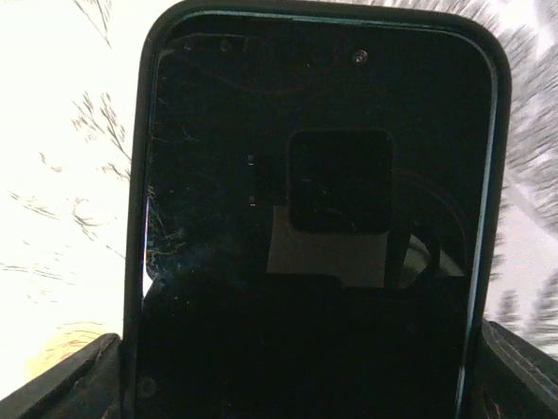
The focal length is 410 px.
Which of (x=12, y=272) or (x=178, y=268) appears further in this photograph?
(x=12, y=272)

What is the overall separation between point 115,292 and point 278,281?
0.075m

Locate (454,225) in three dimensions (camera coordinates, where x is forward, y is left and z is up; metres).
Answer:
(0.085, -0.037, -0.003)

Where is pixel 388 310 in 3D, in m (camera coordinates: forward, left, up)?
(0.087, -0.024, -0.022)

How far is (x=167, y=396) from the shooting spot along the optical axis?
0.285 ft

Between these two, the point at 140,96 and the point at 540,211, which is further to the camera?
the point at 540,211

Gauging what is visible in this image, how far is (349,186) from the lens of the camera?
84 mm

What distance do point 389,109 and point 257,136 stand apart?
2.8 cm

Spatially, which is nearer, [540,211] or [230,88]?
[230,88]

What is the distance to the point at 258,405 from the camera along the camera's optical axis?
8.7cm

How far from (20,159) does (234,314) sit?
97 mm

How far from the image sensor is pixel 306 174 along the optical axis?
84 mm

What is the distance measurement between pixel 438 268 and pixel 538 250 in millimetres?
85

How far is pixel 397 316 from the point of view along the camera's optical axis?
8.7cm

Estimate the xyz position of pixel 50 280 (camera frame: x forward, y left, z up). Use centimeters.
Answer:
(13.4, 7.5, -2.3)

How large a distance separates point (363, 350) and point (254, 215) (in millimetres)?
38

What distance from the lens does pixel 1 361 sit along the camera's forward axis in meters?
0.133

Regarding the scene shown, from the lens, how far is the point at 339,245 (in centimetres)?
8.5

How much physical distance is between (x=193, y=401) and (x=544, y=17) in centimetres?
17.1

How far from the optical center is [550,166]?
14.5 centimetres

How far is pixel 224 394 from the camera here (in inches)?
3.42
